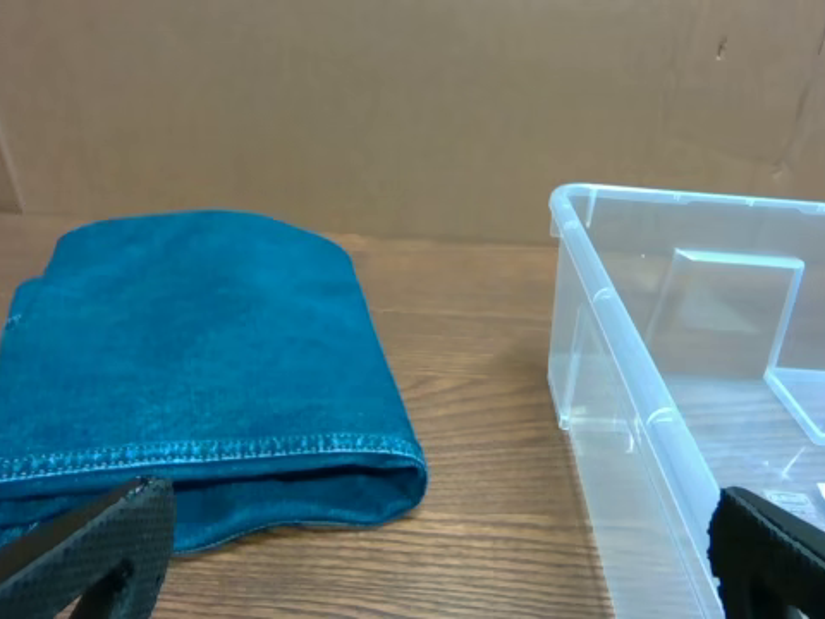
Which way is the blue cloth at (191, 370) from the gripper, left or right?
left

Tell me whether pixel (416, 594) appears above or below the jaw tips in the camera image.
below

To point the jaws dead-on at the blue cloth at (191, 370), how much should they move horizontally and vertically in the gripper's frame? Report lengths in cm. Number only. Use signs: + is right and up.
[-13.5, -8.9]

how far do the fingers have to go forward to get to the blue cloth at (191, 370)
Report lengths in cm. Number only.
18.5

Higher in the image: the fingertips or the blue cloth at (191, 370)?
the blue cloth at (191, 370)

